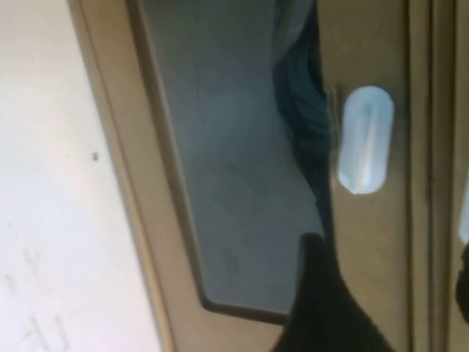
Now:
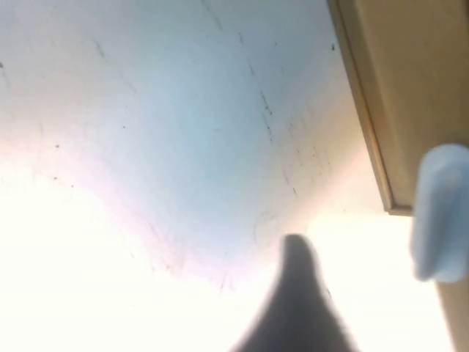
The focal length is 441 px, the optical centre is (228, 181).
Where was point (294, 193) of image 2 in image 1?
out of view
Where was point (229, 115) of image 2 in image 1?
out of view
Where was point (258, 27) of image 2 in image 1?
out of view
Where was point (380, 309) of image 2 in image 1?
out of view
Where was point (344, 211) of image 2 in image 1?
out of view
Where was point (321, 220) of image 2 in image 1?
out of view
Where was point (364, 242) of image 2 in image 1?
out of view
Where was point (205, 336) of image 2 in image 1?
out of view
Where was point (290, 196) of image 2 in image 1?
out of view
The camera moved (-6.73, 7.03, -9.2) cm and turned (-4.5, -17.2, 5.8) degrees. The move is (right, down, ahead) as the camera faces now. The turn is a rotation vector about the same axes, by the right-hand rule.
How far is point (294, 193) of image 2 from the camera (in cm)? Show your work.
In image 1: out of view, so can't triangulate
Depth by eye: about 28.3 cm
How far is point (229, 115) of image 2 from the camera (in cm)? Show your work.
In image 1: out of view, so can't triangulate
Depth by eye: about 24.3 cm
